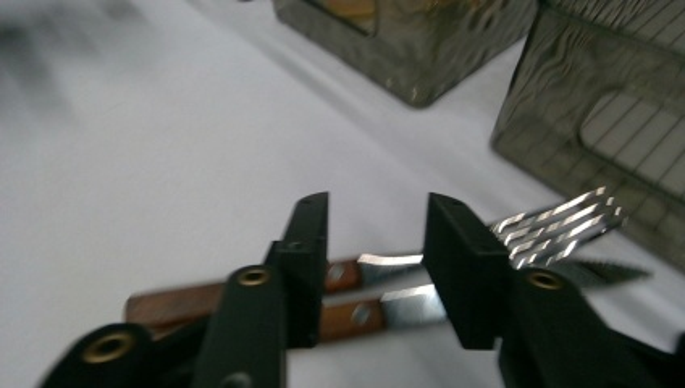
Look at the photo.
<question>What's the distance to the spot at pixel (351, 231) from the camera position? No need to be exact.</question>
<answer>about 6 in</answer>
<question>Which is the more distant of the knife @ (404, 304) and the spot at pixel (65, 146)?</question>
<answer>the spot at pixel (65, 146)</answer>
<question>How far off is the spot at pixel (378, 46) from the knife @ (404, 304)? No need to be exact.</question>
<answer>about 5 in</answer>
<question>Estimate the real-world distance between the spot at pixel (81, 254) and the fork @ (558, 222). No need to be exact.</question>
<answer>about 9 in</answer>
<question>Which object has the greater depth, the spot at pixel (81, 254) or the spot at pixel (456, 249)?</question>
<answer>the spot at pixel (81, 254)</answer>
